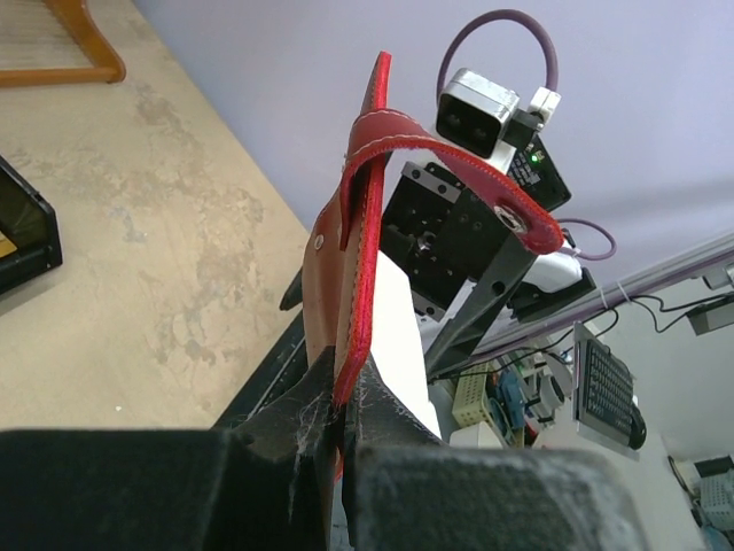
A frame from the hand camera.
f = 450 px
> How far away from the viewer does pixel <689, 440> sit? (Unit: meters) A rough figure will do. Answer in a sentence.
Looking through the camera, pixel <689, 440> is about 2.72 meters away.
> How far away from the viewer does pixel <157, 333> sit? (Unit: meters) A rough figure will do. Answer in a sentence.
Looking through the camera, pixel <157, 333> is about 0.55 meters away.
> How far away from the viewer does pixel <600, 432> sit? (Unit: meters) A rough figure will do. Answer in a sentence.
Looking through the camera, pixel <600, 432> is about 0.80 meters away.
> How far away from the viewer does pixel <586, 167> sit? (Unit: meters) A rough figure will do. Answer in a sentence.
Looking through the camera, pixel <586, 167> is about 0.76 meters away.
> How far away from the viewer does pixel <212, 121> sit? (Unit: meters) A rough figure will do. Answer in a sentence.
Looking through the camera, pixel <212, 121> is about 0.83 meters away.
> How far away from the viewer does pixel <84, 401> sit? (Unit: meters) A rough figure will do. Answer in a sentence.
Looking through the camera, pixel <84, 401> is about 0.45 meters away.
